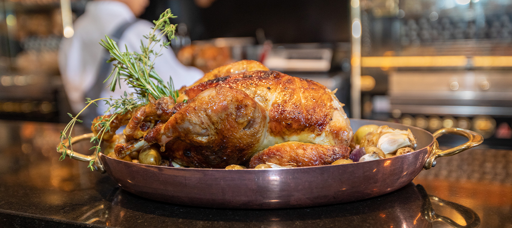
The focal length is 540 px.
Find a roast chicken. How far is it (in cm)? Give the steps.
Location: (247, 121)
Endpoints: (125, 129), (346, 117)
Apparent size = √((346 - 125)² + (129 - 117)²) = 221 px
Real size ≈ 25.6 cm
Distance from the camera = focal length · real size / apparent size = 540 · 25.6 / 221 = 62.6 cm
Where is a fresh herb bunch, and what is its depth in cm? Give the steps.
Location: (133, 77)
Endpoints: (63, 159), (175, 16)
Apparent size = √((175 - 63)² + (159 - 16)²) = 182 px
Real size ≈ 21.7 cm
Distance from the camera = focal length · real size / apparent size = 540 · 21.7 / 182 = 64.4 cm
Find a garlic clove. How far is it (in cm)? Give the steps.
Location: (395, 141)
Endpoints: (377, 145), (414, 137)
Apparent size = √((414 - 377)² + (145 - 137)²) = 38 px
Real size ≈ 4.4 cm
Distance from the camera = focal length · real size / apparent size = 540 · 4.4 / 38 = 62.5 cm
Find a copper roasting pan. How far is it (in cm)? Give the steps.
Location: (281, 180)
Endpoints: (75, 159), (480, 140)
Apparent size = √((480 - 75)² + (159 - 140)²) = 405 px
Real size ≈ 40.0 cm
Distance from the camera = focal length · real size / apparent size = 540 · 40.0 / 405 = 53.3 cm
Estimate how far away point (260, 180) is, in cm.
51.5
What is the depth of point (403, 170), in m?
0.554
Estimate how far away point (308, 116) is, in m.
0.628
